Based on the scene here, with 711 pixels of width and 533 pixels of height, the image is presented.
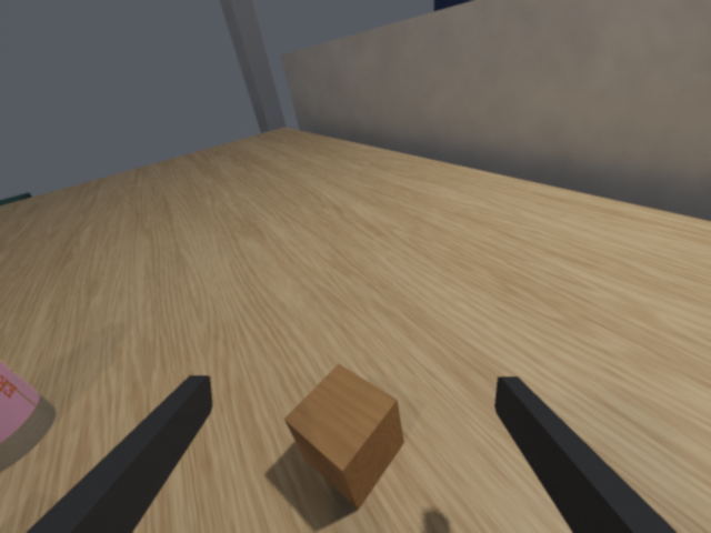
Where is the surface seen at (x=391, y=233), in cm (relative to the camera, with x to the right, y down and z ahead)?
(3.5, -3.2, 31.3)

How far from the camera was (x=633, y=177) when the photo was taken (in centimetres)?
31.5

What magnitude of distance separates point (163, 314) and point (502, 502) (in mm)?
260

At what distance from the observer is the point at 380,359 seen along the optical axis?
0.625 feet

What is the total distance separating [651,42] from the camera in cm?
26.6

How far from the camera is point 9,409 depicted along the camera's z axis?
0.171 m

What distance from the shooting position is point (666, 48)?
26.1 cm

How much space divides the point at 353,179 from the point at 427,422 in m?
0.370

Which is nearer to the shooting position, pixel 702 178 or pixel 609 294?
pixel 609 294

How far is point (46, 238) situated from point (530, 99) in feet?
2.231

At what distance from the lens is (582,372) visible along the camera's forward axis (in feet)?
0.532

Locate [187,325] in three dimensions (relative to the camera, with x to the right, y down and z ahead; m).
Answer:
(-0.128, 0.045, 0.248)

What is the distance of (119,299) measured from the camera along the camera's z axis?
0.298m

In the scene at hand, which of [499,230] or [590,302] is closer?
[590,302]

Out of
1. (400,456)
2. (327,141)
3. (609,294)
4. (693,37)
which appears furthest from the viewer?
(327,141)

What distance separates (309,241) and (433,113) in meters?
0.319

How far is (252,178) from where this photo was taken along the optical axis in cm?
55.9

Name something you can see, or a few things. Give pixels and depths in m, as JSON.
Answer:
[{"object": "cube", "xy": [348, 432], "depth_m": 0.123}]
